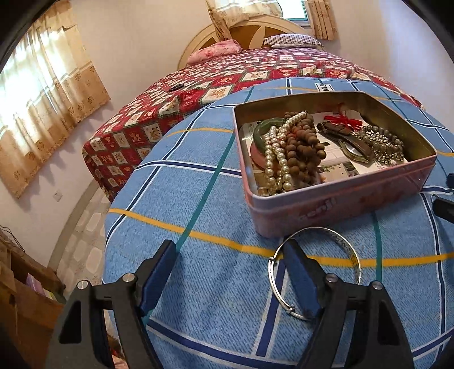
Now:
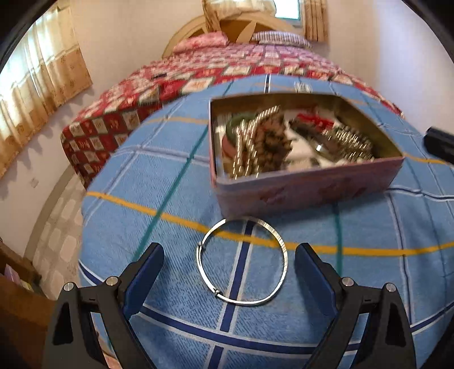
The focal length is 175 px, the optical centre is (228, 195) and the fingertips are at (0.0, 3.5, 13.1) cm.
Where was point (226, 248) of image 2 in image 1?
[262, 266]
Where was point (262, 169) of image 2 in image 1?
[296, 178]
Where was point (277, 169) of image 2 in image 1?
[312, 178]
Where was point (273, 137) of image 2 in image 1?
[306, 144]
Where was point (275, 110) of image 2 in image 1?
[303, 114]
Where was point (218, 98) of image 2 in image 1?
[241, 105]
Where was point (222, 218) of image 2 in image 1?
[257, 234]
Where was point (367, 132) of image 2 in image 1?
[395, 130]
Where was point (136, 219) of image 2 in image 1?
[162, 237]
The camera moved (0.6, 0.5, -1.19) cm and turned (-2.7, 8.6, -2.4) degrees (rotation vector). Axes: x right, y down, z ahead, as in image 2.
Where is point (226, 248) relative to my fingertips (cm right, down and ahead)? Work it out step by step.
In image 1: (262, 266)
Lens distortion: small
Without the rotation = (262, 266) rotated by (2.7, -8.6, 2.4) degrees = (232, 256)
Parallax in y = 256 - 248 = 8 px, too small to triangulate
Depth by eye ≈ 12.9 cm
Right of the camera = (x - centre x) × depth / focal length = (226 - 228) × 12.9 / 175 = -0.1 cm
Down from the camera = (y - centre y) × depth / focal length = (248 - 195) × 12.9 / 175 = 3.9 cm
From the fingertips = (right, down, depth) - fingertips = (-0.1, 3.9, 12.9) - (0.0, 3.5, 13.1) = (-0.1, 0.4, -0.2) cm
Between the fingers? yes
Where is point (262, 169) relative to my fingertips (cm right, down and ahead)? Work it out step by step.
In image 1: (296, 178)
Lens distortion: small
Without the rotation = (296, 178) rotated by (2.7, -8.6, 2.4) degrees = (268, 173)
Parallax in x = 268 - 262 = 6 px, too small to triangulate
Depth by eye ≈ 14.7 cm
Right of the camera = (x - centre x) × depth / focal length = (262 - 228) × 14.7 / 175 = 2.9 cm
Down from the camera = (y - centre y) × depth / focal length = (169 - 195) × 14.7 / 175 = -2.2 cm
From the fingertips = (right, down, depth) - fingertips = (2.9, -2.2, 14.7) - (0.0, 3.5, 13.1) = (2.9, -5.7, 1.6) cm
Between the fingers? no
